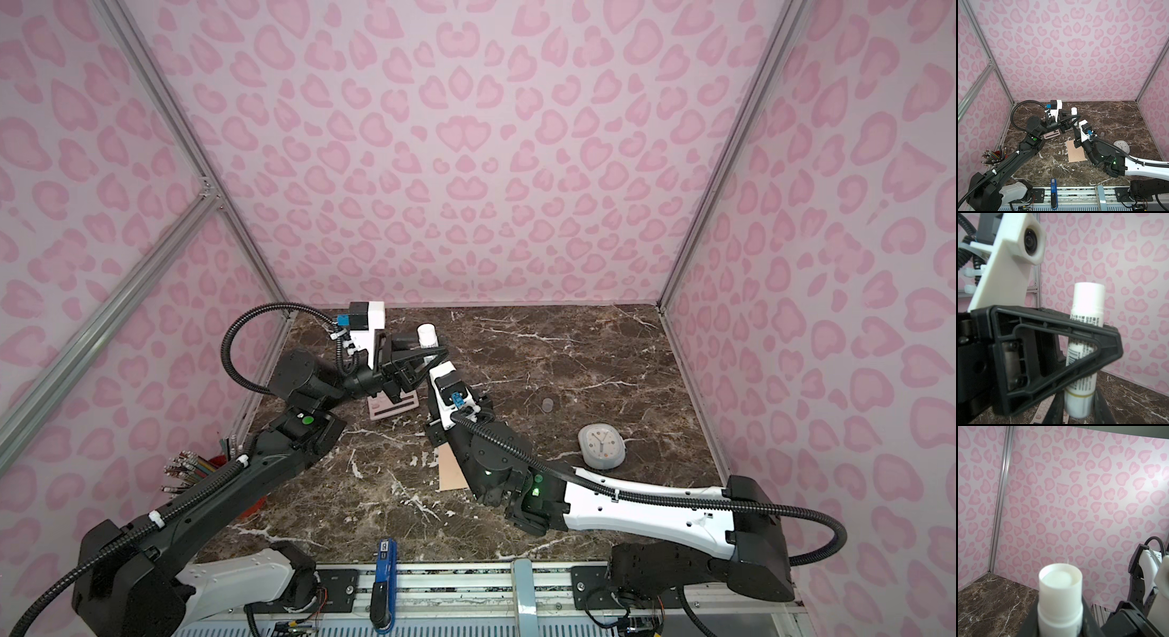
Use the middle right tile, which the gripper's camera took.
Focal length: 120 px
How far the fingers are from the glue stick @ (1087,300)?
6.4 centimeters
